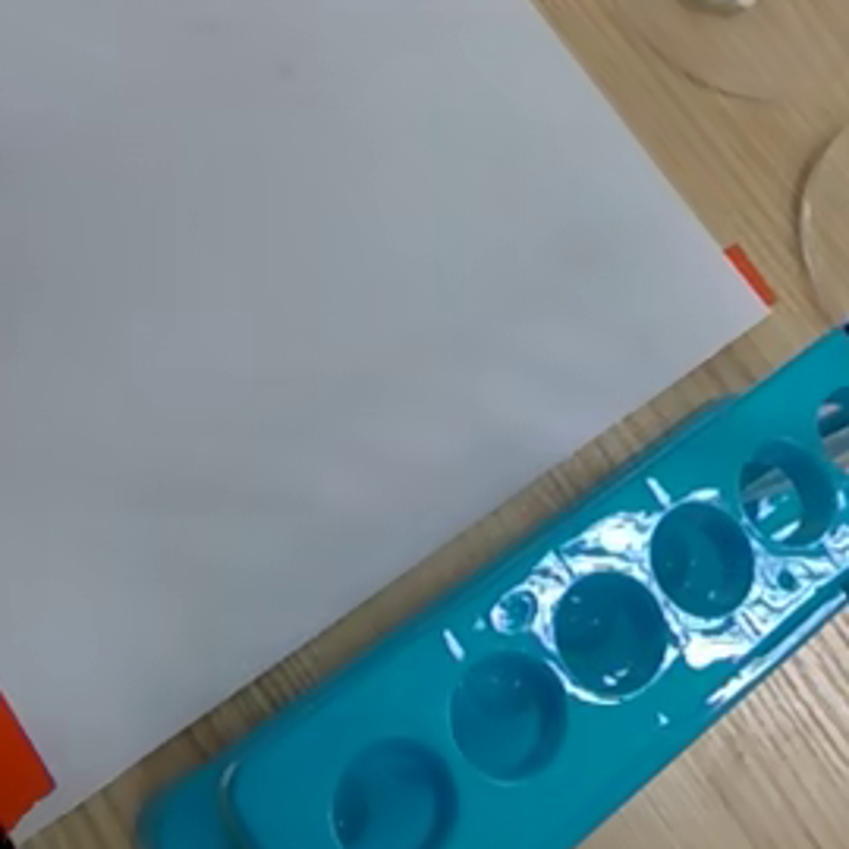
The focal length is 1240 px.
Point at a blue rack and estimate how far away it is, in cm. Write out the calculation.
Position in the image: (586, 674)
Opposite edges: (477, 577), (632, 795)
Size in the image = √((632 - 477)² + (795 - 577)²) = 267 px
Actual size ≈ 4.3 cm
Distance = focal length × actual size / size in the image = 1240 × 4.3 / 267 = 20.0 cm
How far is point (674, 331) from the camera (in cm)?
32.2
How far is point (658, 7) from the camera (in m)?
0.36
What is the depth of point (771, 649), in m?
0.22
